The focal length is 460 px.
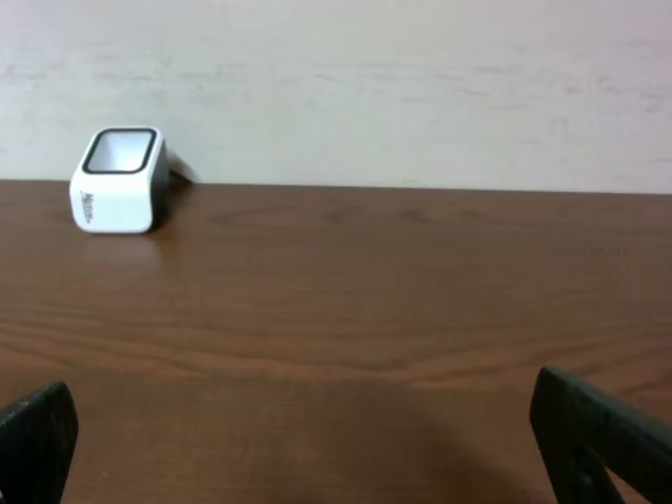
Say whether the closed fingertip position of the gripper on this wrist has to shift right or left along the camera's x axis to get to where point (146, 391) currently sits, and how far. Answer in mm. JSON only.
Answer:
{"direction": "left", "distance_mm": 120}

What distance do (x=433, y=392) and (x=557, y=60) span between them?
1.411 feet

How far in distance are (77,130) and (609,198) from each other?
69.5 centimetres

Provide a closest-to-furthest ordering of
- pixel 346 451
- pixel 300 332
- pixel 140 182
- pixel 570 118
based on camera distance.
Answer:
pixel 346 451 → pixel 300 332 → pixel 140 182 → pixel 570 118

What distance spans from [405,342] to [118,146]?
1.266 feet

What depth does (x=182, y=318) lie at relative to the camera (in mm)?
365

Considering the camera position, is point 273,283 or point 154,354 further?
point 273,283

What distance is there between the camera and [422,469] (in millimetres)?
264

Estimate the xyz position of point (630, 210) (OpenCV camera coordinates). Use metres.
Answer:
(0.351, -0.050, 0.575)

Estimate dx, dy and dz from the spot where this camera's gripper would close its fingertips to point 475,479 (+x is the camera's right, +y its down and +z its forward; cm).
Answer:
(8.6, 9.2, 16.6)

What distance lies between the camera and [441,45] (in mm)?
528

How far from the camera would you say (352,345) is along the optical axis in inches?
13.72

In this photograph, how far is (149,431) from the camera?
272 mm

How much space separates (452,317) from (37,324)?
0.34m

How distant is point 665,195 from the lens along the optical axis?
2.036 feet

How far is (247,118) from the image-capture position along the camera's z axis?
22.24 inches

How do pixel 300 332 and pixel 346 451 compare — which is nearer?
pixel 346 451

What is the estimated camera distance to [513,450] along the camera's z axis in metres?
0.28

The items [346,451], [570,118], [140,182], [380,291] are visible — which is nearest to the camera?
[346,451]

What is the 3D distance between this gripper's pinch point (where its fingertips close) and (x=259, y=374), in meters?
0.23

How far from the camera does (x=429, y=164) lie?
59.9 centimetres

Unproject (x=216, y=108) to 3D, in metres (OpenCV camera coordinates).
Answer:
(-0.151, -0.181, 0.558)

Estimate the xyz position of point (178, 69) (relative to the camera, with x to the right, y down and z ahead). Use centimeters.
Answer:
(-19.2, -22.2, 53.4)

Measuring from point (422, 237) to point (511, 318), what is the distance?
142mm

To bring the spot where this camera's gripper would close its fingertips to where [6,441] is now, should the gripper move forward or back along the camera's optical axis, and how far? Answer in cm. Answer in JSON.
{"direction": "back", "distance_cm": 2.7}

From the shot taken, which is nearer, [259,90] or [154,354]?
[154,354]

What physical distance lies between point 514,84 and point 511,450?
430 millimetres
